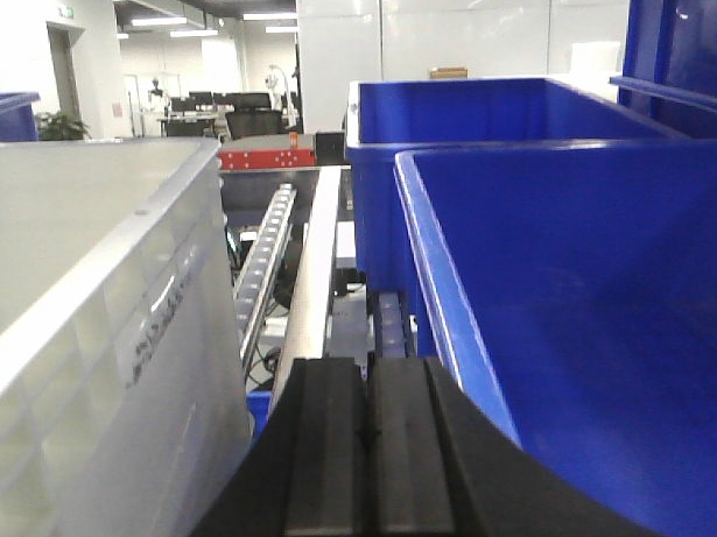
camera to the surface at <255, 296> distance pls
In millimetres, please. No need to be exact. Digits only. 660
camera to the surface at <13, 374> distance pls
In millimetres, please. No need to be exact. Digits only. 148
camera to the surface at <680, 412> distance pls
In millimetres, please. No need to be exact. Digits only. 464
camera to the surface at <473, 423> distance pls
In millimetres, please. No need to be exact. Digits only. 91
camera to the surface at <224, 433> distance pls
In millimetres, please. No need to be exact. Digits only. 388
